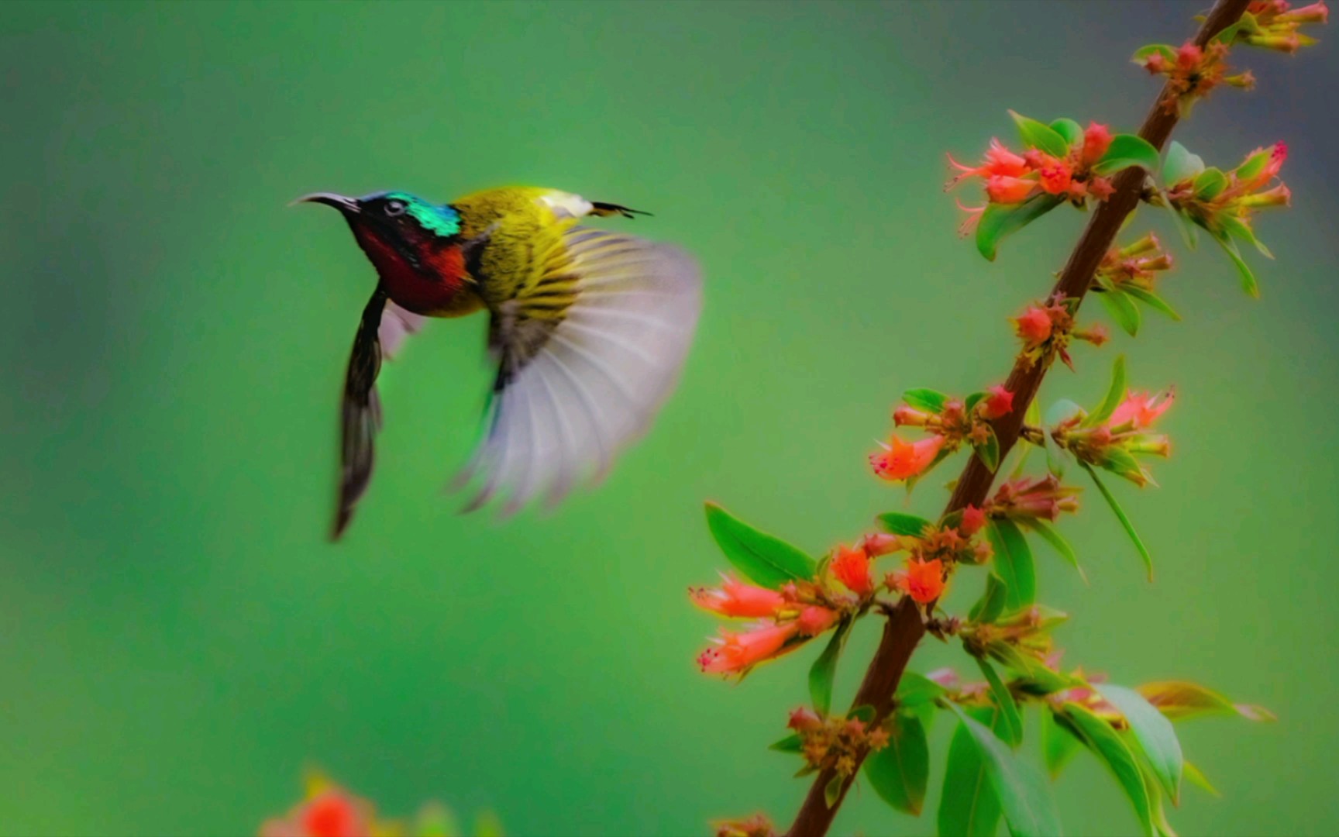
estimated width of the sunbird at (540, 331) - 4.4in.
